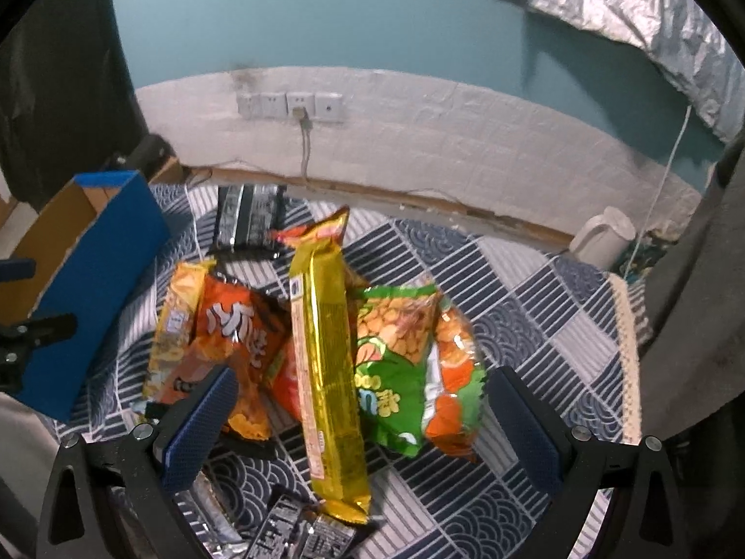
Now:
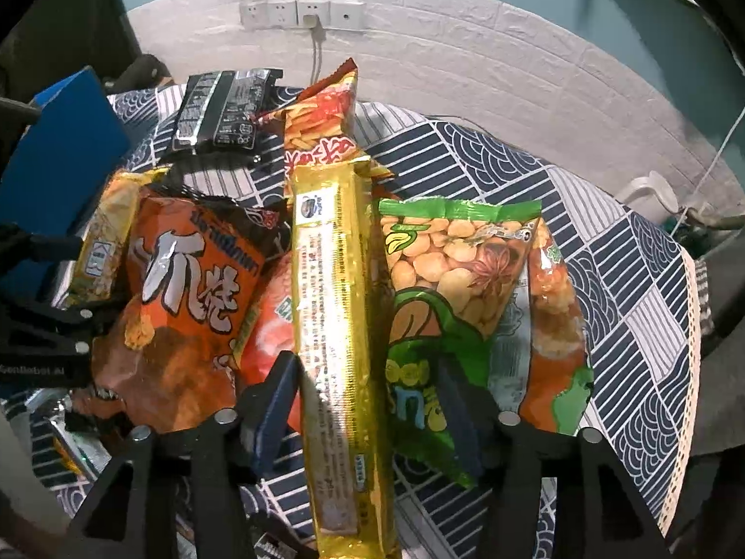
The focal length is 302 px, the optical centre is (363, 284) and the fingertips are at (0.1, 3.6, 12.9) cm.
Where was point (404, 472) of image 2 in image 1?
[385, 452]
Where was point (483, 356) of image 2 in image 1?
[418, 374]
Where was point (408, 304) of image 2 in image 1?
[364, 345]
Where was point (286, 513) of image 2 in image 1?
[306, 482]
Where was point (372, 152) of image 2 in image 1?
[351, 248]
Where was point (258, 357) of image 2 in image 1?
[286, 381]
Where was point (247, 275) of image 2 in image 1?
[273, 336]
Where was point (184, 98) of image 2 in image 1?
[218, 206]
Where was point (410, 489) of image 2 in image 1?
[389, 463]
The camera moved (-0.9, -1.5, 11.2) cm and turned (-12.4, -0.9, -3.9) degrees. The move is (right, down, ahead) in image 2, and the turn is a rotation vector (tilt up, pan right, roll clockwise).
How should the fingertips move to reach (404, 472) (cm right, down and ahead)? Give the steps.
Match in image 1: (385, 452)
Lens distortion: large, but it has little effect on this depth
Without the rotation = (385, 452) rotated by (12.4, 0.9, 3.9) degrees = (379, 376)
Disparity in y = 376 − 472 = -96 px
Pixels from centre = 376 − 284 = 92 px
Depth = (focal length × move down − pixels from centre × move ahead) ÷ disparity = (302 × (-1.5) − 92 × 11.2) ÷ (-96) = (-453 − 1030.4) ÷ (-96) = -1483.4 ÷ (-96) = 15.5 cm
Right of the camera ≈ 2.5 cm
Down from the camera ≈ 11.4 cm
From the fingertips = (right, down, depth) − fingertips = (2.5, 11.4, 15.5) − (0.1, 3.6, 12.9) = (2.4, 7.8, 2.6) cm
Between the fingers? no
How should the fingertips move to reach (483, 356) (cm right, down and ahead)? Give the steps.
Match in image 1: (418, 374)
Lens distortion: too large to triangulate
Depth by eye ≈ 11.5 cm
Right of the camera ≈ 4.9 cm
Down from the camera ≈ 3.0 cm
From the fingertips = (right, down, depth) − fingertips = (4.9, 3.0, 11.5) − (0.1, 3.6, 12.9) = (4.8, -0.6, -1.4) cm
Between the fingers? maybe
